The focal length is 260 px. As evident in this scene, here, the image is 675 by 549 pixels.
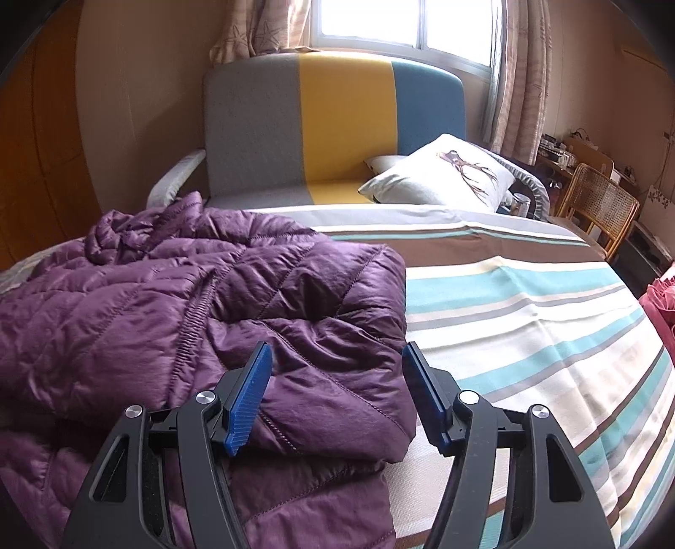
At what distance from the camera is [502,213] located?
0.687 metres

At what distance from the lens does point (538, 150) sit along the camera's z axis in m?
1.075

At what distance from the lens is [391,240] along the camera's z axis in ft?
0.934

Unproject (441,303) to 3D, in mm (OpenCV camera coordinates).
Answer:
(92, 19, 216)

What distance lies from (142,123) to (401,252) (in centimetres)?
145.2

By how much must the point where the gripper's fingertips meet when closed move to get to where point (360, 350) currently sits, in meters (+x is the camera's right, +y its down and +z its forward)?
(0.012, 0.002, 0.011)

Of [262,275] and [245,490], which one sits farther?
[262,275]

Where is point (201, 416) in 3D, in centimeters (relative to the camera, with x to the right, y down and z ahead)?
(-4.2, 4.1, 6.4)

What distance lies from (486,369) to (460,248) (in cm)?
15.5

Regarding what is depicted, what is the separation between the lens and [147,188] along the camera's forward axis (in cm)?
109.5

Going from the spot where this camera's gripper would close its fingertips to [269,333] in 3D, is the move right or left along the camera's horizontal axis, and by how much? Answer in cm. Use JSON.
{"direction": "left", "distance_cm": 4.3}

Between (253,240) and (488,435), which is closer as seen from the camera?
(488,435)

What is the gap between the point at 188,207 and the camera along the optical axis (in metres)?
0.254

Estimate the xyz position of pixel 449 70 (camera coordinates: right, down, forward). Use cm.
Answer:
(61.3, -115.5, 97.2)

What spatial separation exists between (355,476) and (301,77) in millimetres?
1061

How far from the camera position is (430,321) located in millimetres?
201

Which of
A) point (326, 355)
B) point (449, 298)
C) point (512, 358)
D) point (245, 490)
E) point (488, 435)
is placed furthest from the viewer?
point (449, 298)

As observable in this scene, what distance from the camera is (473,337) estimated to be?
0.187m

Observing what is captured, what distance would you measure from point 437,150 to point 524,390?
74.0 cm

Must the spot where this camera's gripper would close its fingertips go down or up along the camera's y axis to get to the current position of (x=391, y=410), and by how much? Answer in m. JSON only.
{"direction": "down", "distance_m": 0.026}

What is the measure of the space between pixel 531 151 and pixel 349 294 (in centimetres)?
156.8

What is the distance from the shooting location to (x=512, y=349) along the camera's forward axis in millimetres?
174

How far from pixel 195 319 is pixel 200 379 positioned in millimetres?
45

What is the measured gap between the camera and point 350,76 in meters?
0.758

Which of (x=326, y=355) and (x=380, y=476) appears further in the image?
(x=326, y=355)

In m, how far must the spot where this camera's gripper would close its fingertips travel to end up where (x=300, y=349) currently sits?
0.028

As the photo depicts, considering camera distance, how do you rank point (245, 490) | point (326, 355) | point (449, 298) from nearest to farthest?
point (245, 490) → point (326, 355) → point (449, 298)
